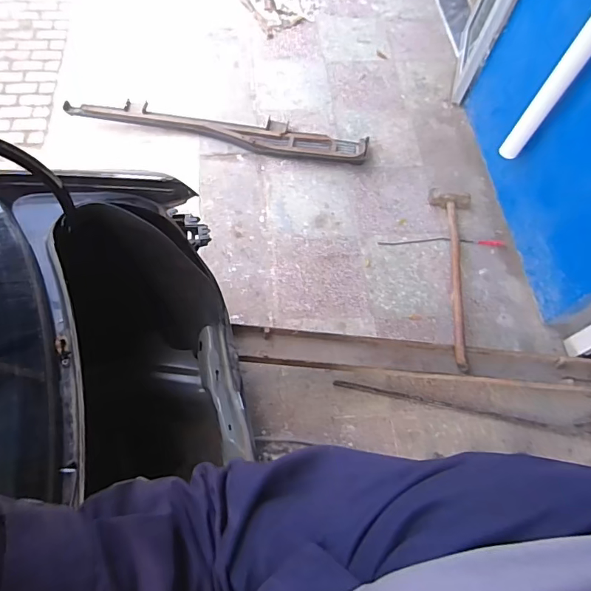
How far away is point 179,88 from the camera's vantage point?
7.546 ft

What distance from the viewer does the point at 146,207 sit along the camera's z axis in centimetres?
97.4

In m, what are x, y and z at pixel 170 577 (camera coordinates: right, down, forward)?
(-0.073, 0.164, 0.247)

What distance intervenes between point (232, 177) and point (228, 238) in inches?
13.20

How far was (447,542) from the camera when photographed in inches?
8.19

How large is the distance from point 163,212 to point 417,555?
3.042 ft

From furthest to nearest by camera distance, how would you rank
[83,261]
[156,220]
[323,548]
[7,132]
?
[7,132] → [83,261] → [156,220] → [323,548]

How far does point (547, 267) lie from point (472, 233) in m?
0.348

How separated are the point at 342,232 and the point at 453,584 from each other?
1.835m

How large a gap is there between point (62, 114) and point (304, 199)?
1501mm

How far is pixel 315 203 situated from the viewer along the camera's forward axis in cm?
204.5

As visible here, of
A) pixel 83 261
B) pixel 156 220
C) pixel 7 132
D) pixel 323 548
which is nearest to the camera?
pixel 323 548

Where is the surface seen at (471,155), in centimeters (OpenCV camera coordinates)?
(85.9, -68.8, 228.2)

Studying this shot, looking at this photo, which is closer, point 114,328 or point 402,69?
point 114,328

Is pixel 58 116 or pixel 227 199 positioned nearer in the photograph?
pixel 227 199

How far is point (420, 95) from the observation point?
2446mm

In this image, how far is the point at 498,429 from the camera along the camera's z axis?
1.646 meters

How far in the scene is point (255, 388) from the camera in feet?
5.270

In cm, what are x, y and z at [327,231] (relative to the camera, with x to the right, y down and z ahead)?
(13.4, -27.9, 196.9)

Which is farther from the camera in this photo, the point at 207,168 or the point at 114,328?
the point at 207,168

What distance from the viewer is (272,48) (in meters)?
2.546

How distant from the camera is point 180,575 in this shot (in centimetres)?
26.2

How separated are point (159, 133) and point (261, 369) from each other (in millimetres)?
1394
